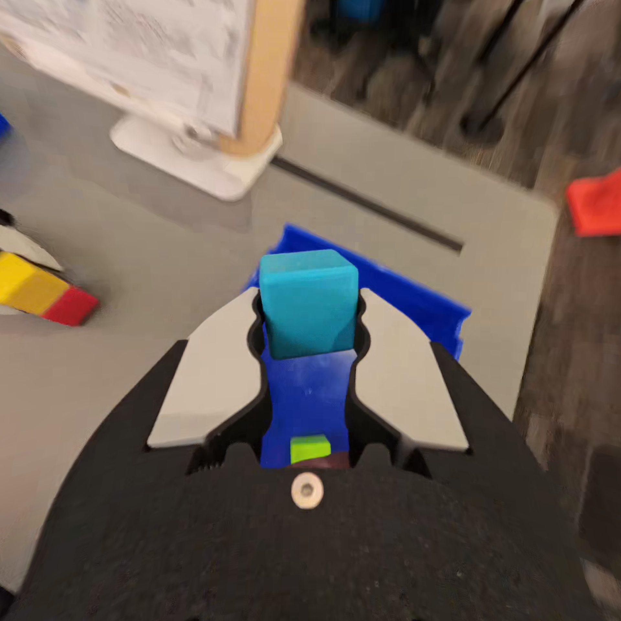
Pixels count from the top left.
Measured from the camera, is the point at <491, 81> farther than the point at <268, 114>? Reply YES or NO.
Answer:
YES
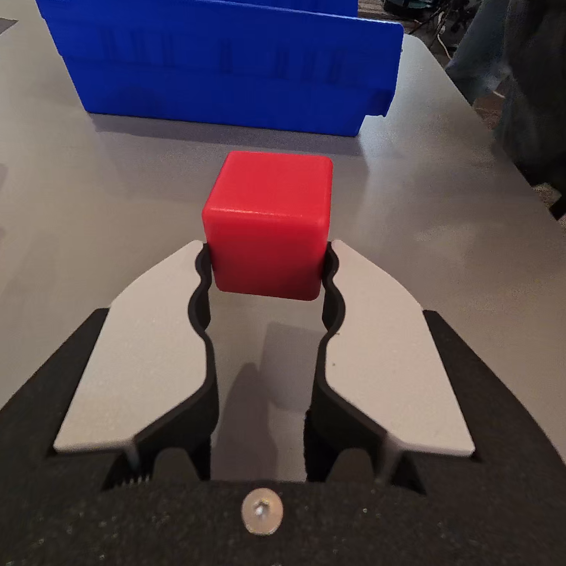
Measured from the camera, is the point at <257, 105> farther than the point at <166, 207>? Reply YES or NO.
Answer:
YES
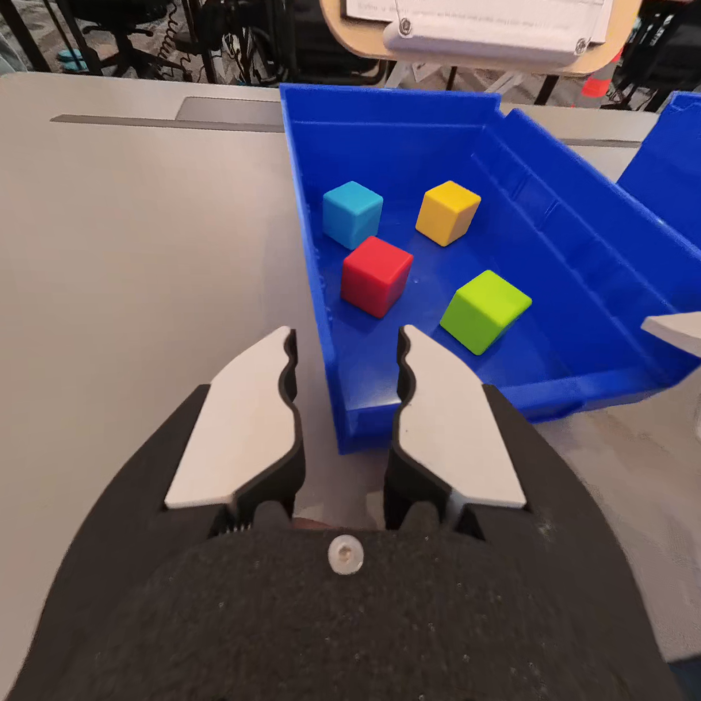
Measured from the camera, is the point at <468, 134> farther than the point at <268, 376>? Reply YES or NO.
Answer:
YES
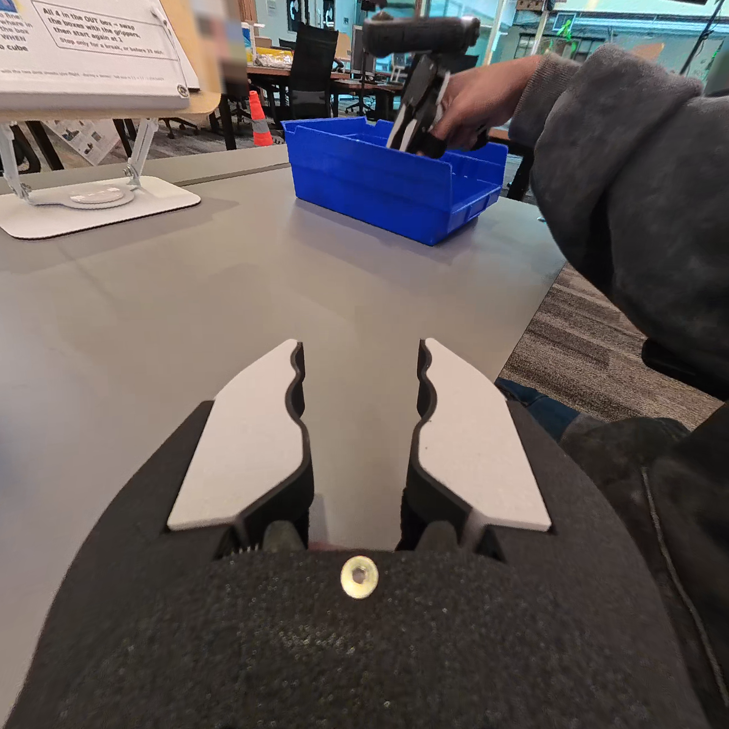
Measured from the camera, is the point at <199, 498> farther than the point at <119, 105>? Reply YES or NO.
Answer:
NO
